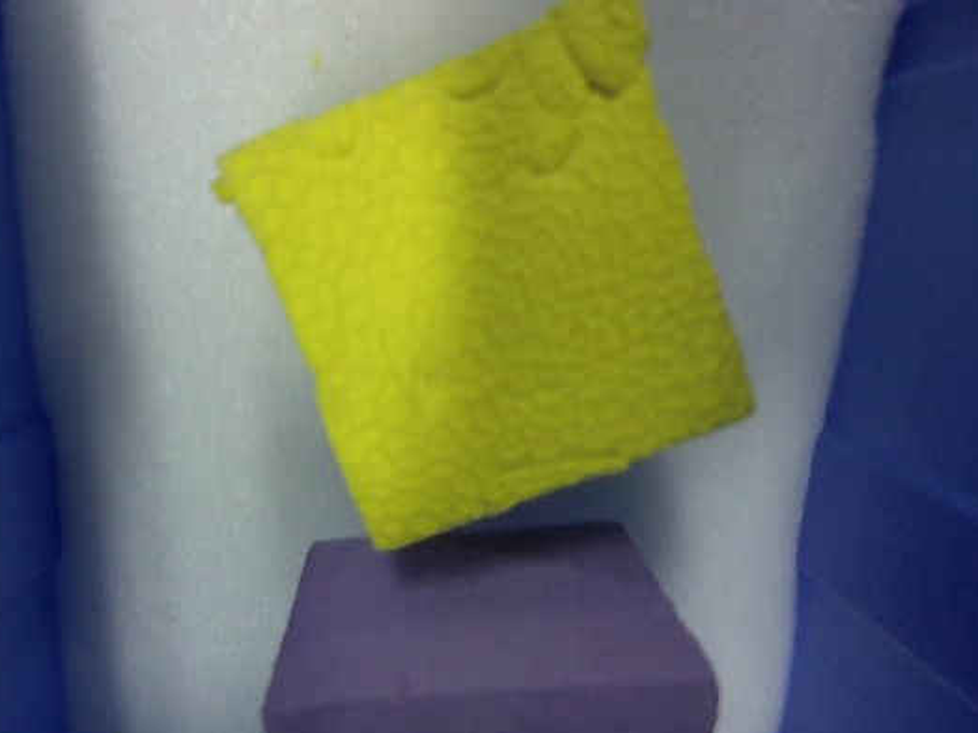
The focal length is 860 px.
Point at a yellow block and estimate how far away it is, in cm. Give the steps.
Position in the image: (476, 234)
Edges: (418, 77), (595, 474)
Apparent size = sqrt((595 - 418)^2 + (474 - 77)^2) = 435 px
Actual size ≈ 5.8 cm
Depth = focal length * actual size / apparent size = 860 * 5.8 / 435 = 11.5 cm
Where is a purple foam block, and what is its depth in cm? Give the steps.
Position in the image: (489, 707)
Edges: (265, 710), (715, 710)
Apparent size = 715 - 265 = 450 px
Actual size ≈ 5.5 cm
Depth = focal length * actual size / apparent size = 860 * 5.5 / 450 = 10.5 cm
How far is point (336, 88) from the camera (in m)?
0.162
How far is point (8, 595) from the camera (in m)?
0.171
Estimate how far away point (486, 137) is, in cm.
11.1
